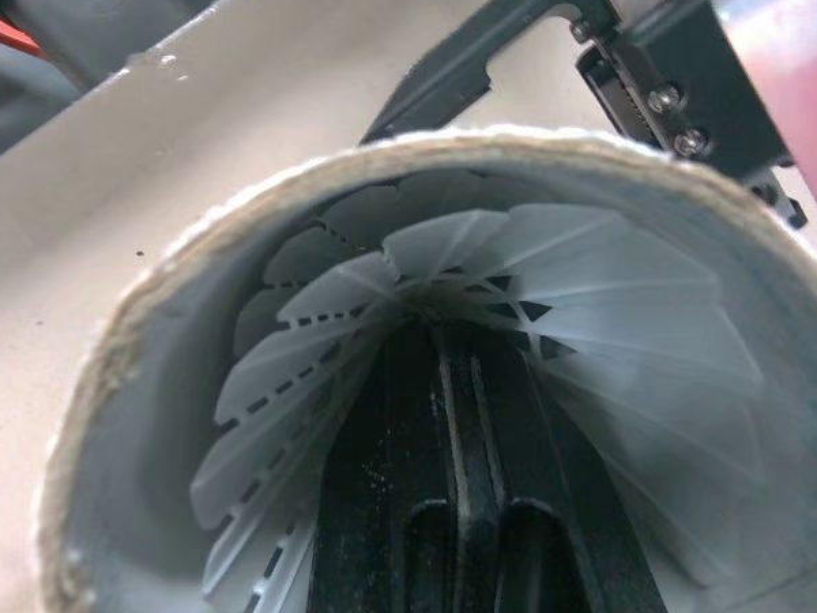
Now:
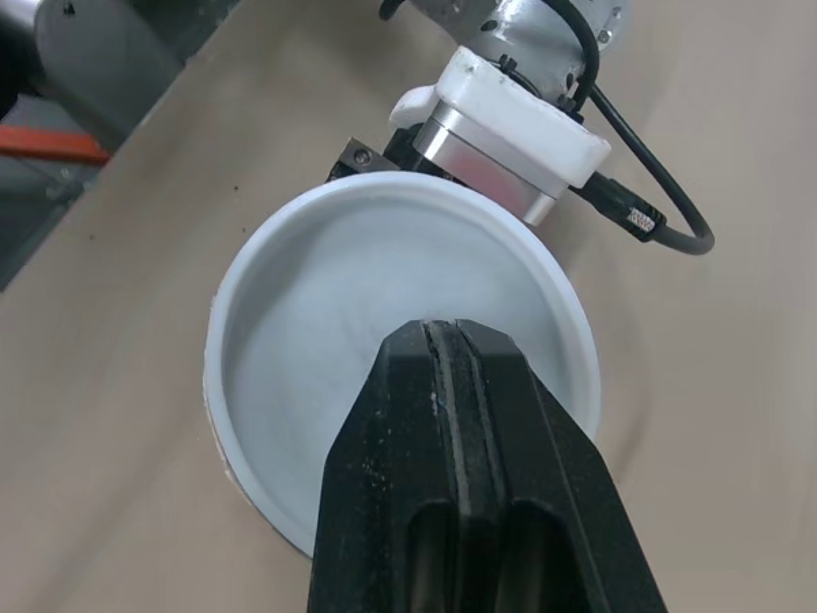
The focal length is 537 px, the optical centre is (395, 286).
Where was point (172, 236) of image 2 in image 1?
[25, 290]
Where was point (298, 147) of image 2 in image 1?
hidden
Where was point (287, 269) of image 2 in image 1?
moved
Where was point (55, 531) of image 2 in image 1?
out of view
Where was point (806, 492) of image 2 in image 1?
out of view
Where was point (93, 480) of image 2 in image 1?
out of view
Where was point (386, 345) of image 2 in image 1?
on the gripper
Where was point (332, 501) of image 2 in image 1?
on the gripper
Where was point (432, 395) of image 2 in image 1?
on the gripper
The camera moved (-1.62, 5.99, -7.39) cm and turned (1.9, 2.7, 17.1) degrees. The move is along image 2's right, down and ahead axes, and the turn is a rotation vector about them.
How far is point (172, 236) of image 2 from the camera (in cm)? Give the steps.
Same point in image 1: (25, 290)
Lens distortion: small
Corrected for the turn = (25, 290) rotated by (-1.9, -2.7, -17.1) degrees = (6, 425)
Disparity in y = 425 - 236 = 189 px
Pixels from centre = 425 - 286 = 139 px
Depth = (focal length * move down - pixels from centre * move ahead) / disparity = (537 * 5.99 - 139 * (-7.39)) / 189 = (3216.63 - (-1027.21)) / 189 = 4243.84 / 189 = 22.5 cm
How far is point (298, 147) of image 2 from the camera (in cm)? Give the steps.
Same point in image 1: hidden, so can't triangulate
Depth by eye ≈ 24.6 cm
